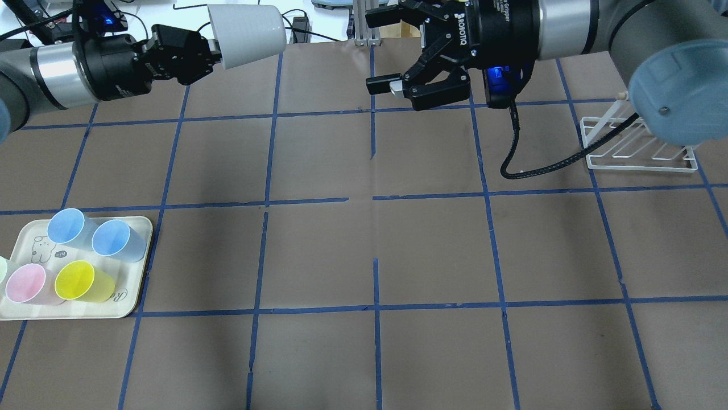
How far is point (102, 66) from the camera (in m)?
0.472
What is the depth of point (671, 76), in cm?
28.7
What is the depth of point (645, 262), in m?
0.796
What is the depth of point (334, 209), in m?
0.879
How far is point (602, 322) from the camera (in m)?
0.751
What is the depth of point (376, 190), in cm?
89.3
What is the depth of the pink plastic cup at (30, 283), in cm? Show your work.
Real span: about 10.0 cm
Opposite edges: (6, 281), (55, 285)
Apparent span = sqrt((55 - 6)^2 + (285 - 281)^2) = 49 px
Focal length: about 400 px
Distance from the camera = focal length * real span / apparent span = 400 * 10.0 / 49 = 81.6 cm
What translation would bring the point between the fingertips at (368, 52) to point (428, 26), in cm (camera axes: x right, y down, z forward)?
6.3, -1.9, -2.1
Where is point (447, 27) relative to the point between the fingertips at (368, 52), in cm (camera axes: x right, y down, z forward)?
8.2, -1.5, -2.9
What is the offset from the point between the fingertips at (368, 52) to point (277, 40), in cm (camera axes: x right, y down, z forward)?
-11.5, -4.0, 6.5
